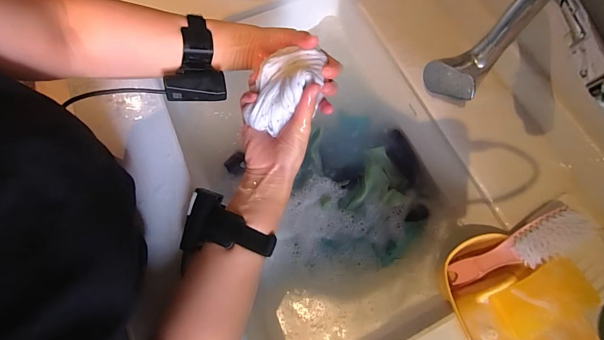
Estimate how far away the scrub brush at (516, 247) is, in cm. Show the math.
Edges: (451, 287), (585, 217)
Physical span parallel to the image plane: about 18.4 cm
Span in pixels = sqrt((585 - 451)^2 + (287 - 217)^2) = 151 px
Focal length: about 330 px
Distance = focal length * physical span / span in pixels = 330 * 18.4 / 151 = 40.2 cm
